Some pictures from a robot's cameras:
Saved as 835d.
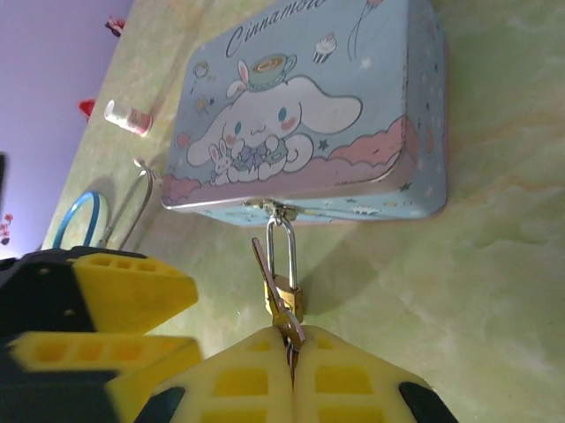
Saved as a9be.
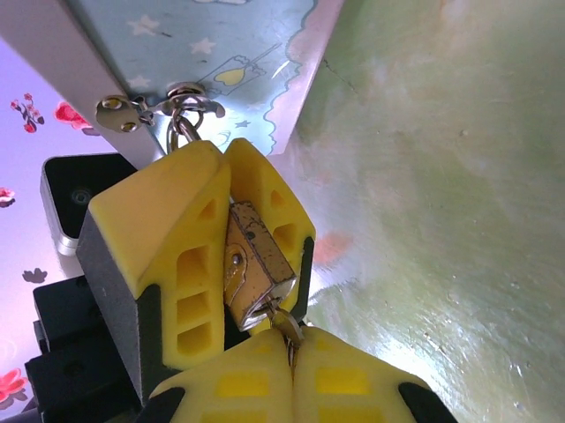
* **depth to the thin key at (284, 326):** 8.6 centimetres
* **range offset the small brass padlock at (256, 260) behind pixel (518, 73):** 2.4 centimetres
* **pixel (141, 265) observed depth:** 7.9 centimetres
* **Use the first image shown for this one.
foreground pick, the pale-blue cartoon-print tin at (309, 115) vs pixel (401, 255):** The pale-blue cartoon-print tin at (309, 115)
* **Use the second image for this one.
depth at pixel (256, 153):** 9.6 centimetres
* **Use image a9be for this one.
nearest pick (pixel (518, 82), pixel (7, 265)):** Pixel (518, 82)
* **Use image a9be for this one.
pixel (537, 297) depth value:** 6.8 centimetres
